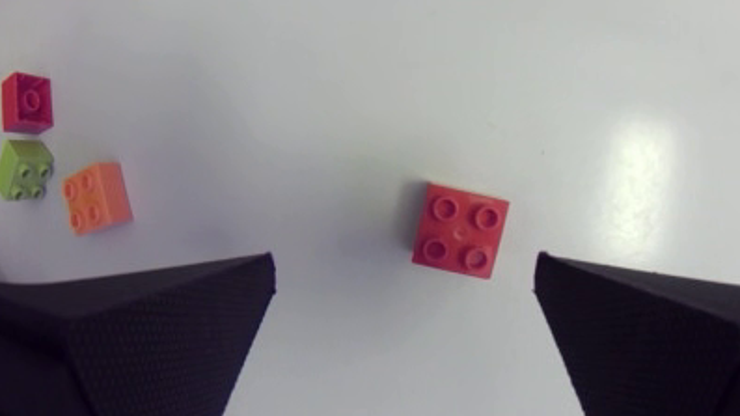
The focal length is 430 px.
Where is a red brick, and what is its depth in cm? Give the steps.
Position in the image: (457, 230)
Edges: (449, 272), (468, 192)
Apparent span = sqrt((468 - 449)^2 + (272 - 192)^2) = 82 px
True span: about 3.2 cm
Depth = focal length * true span / apparent span = 430 * 3.2 / 82 = 16.8 cm
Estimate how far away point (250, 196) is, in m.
0.183
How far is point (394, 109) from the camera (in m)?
0.179
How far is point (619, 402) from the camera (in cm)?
6.2
